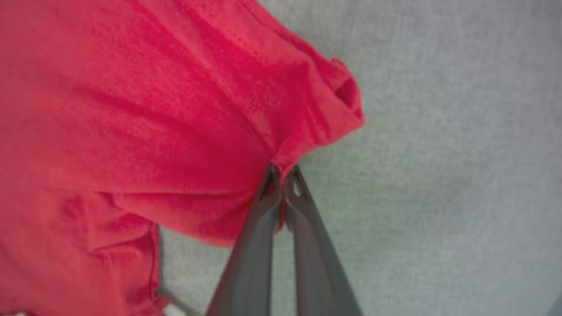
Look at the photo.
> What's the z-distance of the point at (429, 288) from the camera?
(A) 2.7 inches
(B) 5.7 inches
B
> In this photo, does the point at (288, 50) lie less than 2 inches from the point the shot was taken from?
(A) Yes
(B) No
B
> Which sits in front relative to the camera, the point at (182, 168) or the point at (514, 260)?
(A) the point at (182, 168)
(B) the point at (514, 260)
A
